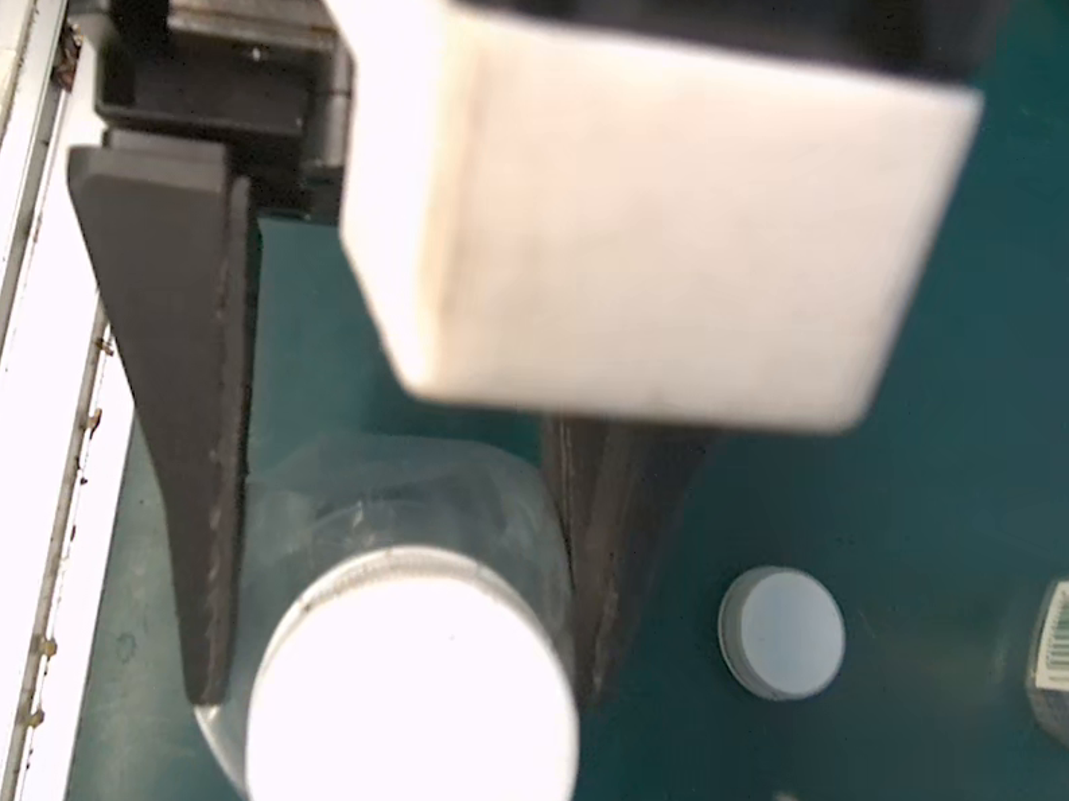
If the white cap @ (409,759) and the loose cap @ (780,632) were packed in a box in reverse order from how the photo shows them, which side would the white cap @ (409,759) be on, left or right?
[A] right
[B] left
A
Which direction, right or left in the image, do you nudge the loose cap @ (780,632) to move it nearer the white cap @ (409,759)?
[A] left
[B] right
A
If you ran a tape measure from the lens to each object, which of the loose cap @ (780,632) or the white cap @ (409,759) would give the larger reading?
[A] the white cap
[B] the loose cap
B
